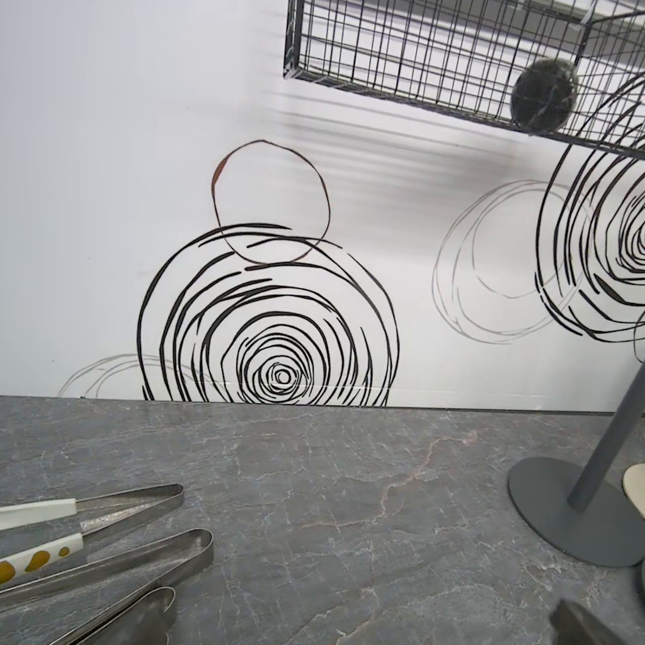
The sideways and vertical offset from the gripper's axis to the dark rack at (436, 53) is 75 mm to the right and 163 mm up.
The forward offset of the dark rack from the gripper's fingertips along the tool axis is 410 mm.
